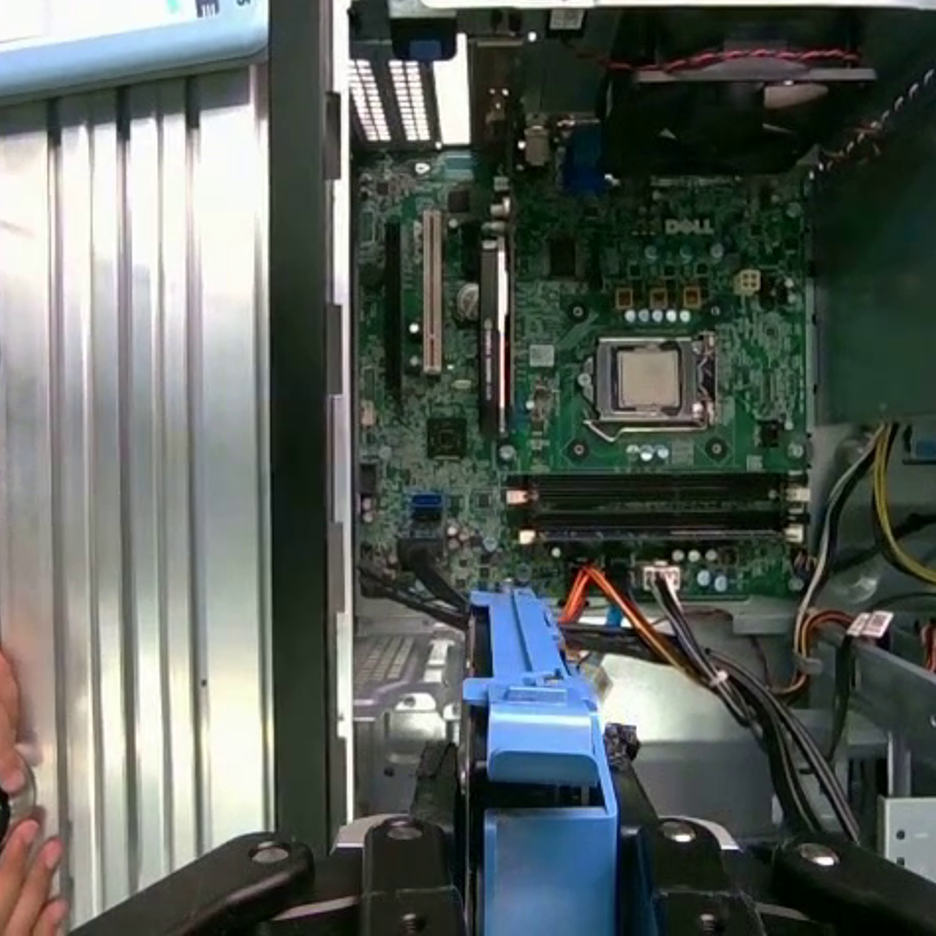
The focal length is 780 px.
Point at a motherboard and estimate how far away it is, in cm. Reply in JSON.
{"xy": [582, 359], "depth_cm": 42.3}
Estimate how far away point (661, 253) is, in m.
0.423
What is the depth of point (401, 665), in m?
0.356
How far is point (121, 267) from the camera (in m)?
0.442
